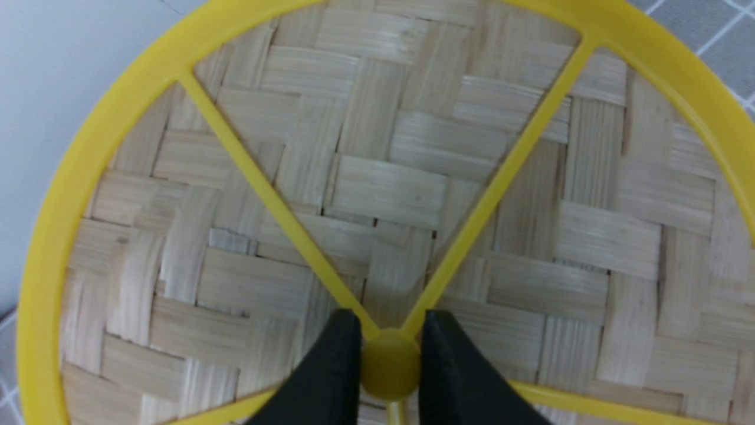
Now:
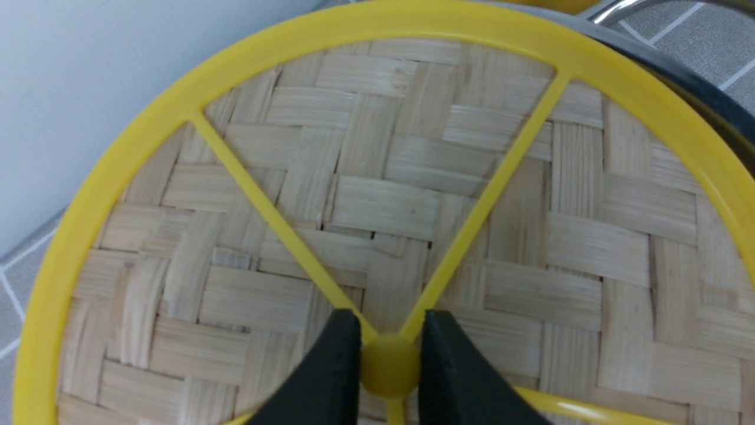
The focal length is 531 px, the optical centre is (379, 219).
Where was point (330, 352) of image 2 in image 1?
on the gripper
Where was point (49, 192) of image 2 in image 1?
hidden
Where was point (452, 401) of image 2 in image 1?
on the gripper
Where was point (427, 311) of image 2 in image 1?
on the gripper
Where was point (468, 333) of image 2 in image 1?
on the gripper
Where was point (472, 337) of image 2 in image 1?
on the gripper
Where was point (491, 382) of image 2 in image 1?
on the gripper
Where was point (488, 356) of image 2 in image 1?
on the gripper
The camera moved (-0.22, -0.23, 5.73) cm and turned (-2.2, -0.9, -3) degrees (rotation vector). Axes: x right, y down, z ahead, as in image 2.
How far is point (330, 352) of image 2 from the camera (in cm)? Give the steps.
In image 1: it moves with the camera, so can't triangulate
Depth by eye ≈ 9.5 cm
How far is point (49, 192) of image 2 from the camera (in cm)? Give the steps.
In image 1: hidden, so can't triangulate
Depth by eye ≈ 27.1 cm
